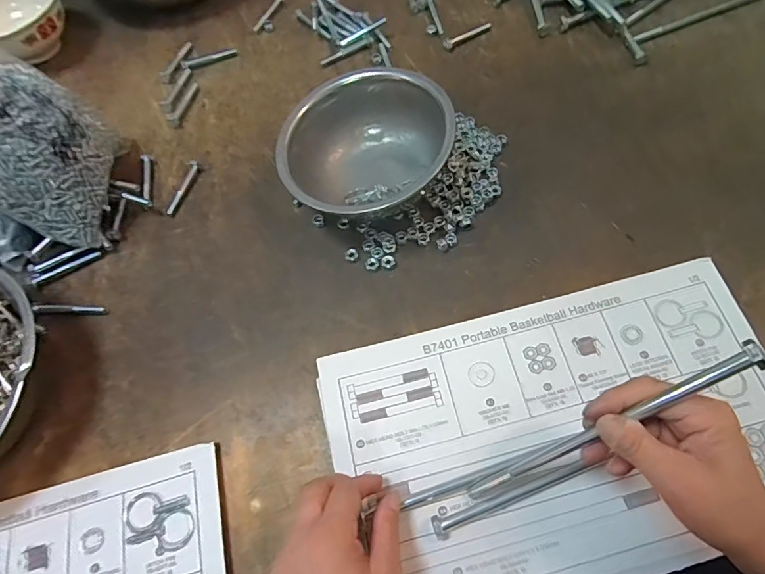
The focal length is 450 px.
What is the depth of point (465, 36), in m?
0.57
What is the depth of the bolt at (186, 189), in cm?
49.4
